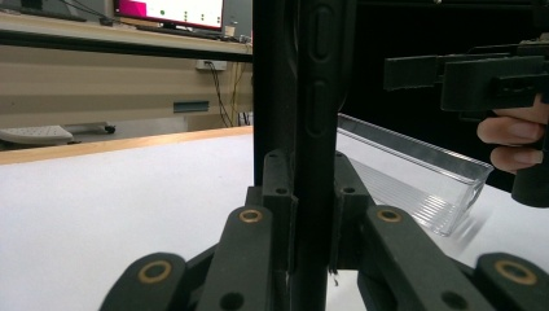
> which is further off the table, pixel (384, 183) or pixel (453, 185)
Pixel (453, 185).
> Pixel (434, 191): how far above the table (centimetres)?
Roughly 4.1 cm.
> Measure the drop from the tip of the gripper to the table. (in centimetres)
Roughly 13.4 cm.
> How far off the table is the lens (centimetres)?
Roughly 18.0 cm.
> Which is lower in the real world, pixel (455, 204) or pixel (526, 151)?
Pixel (455, 204).
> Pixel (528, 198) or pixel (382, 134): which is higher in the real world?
Pixel (528, 198).
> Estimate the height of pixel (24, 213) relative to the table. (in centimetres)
Roughly 0.0 cm.
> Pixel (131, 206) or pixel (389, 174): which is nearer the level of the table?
Pixel (131, 206).
